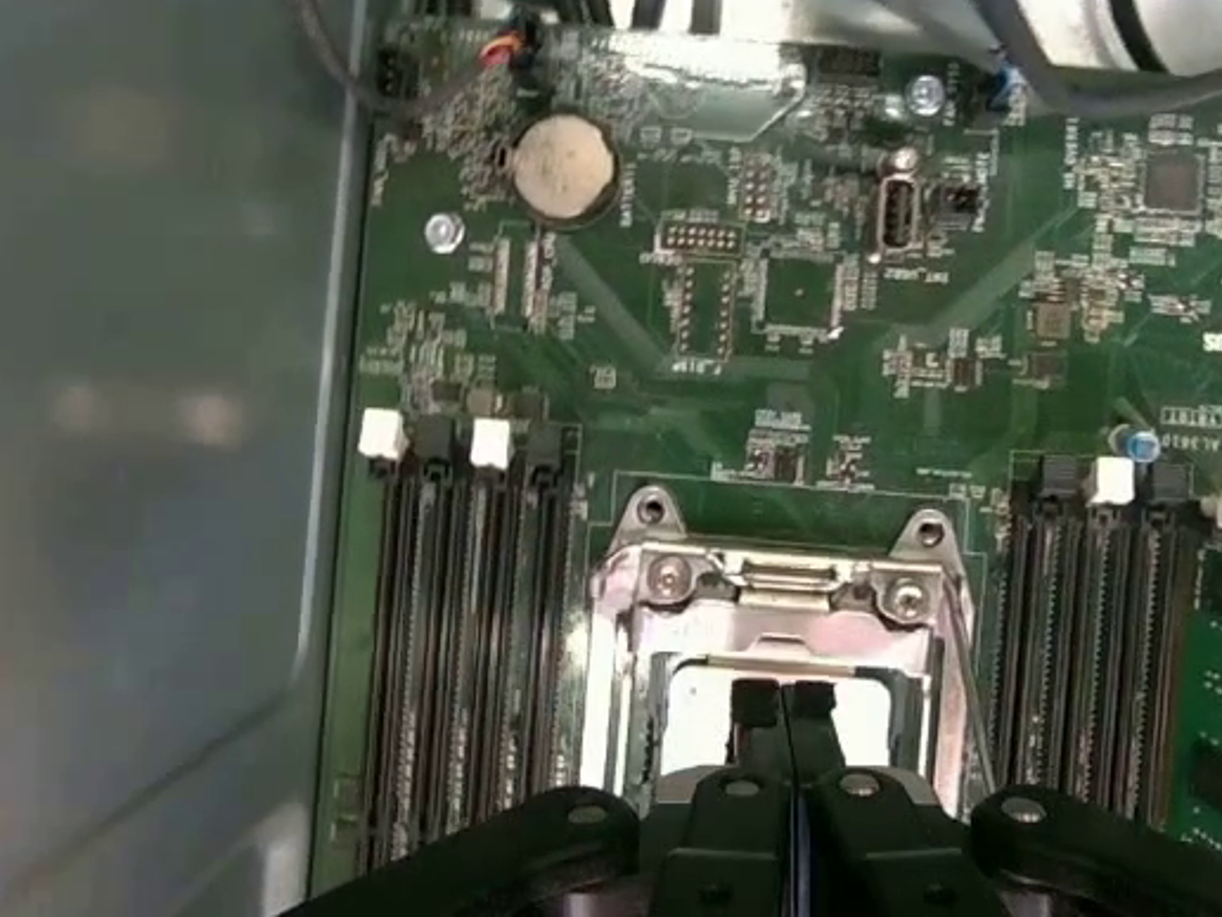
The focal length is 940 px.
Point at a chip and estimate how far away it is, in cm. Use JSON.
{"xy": [1216, 773], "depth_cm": 16.9}
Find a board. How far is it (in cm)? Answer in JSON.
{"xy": [820, 349], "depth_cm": 18.9}
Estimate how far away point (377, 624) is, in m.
0.18
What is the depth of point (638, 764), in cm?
18.4
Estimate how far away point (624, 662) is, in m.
0.18
